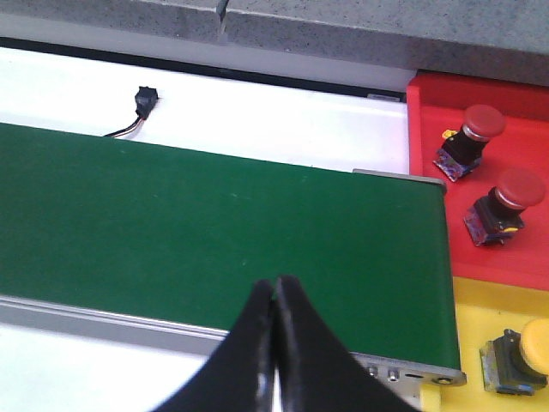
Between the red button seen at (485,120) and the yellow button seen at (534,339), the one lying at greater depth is the red button.
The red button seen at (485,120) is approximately 4 centimeters in width.
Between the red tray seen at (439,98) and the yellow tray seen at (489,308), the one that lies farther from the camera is the red tray.
